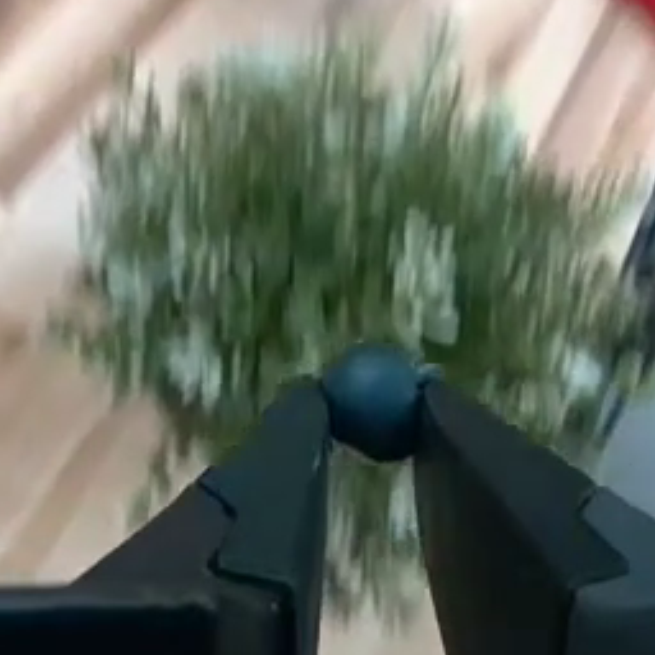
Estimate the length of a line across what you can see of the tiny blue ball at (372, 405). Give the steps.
Physical span ≈ 1.4 cm
Endpoints: (372, 346), (372, 456)
Span in the image = 456 − 346 = 110 px
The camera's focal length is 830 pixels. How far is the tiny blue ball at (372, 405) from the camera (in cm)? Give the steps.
Depth = focal length × physical span / span in the image = 830 × 1.4 / 110 = 10.6 cm
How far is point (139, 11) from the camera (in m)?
0.423
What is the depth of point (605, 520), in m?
0.068
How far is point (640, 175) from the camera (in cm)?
58.4
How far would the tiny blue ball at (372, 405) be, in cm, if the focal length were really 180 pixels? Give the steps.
Depth = focal length × physical span / span in the image = 180 × 1.4 / 110 = 2.3 cm
